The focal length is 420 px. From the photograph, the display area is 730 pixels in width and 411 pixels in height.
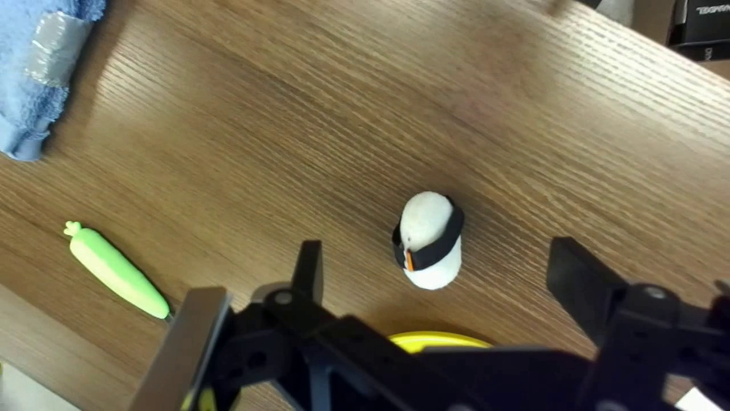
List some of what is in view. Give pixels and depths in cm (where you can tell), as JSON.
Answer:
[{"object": "black-banded white egg-shaped ball", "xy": [429, 240], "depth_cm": 23.1}, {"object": "folded blue towel", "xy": [31, 95], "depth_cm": 26.5}, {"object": "wood-grain table", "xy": [227, 142], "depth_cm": 26.7}, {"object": "yellow plate", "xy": [436, 338]}]

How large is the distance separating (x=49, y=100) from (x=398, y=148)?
23.2cm

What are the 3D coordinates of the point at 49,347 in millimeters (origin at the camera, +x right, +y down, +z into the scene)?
(-268, 119, 355)

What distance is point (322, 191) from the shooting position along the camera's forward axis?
262mm

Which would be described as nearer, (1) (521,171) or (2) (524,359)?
(2) (524,359)

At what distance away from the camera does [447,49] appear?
22.4 cm

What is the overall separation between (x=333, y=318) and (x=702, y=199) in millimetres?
217

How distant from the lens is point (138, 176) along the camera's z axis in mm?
288

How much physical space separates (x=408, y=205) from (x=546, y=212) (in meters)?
0.08

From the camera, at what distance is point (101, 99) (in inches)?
10.92

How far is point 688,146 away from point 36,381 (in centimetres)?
51.6

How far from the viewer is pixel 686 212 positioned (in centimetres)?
22.1

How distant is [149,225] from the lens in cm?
29.7

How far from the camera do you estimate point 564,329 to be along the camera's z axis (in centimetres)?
25.3

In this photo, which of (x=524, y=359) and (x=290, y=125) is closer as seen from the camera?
(x=524, y=359)

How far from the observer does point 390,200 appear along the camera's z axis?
25.4cm

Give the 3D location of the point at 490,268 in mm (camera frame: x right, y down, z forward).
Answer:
(75, 37, 252)

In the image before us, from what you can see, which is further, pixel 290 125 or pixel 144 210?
pixel 144 210
